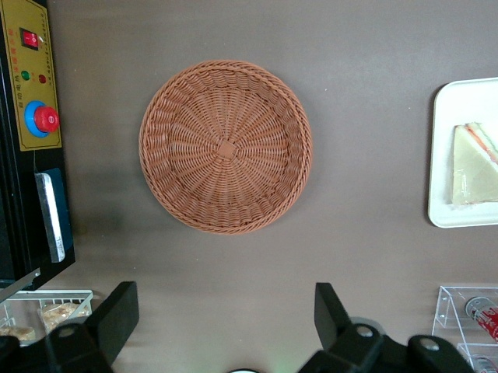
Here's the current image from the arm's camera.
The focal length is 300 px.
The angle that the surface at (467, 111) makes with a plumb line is 89°.
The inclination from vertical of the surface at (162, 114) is 32°.
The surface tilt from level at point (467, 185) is 9°.
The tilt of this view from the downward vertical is 14°.
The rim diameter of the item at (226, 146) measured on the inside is 27 cm.
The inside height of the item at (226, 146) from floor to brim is 4 cm.
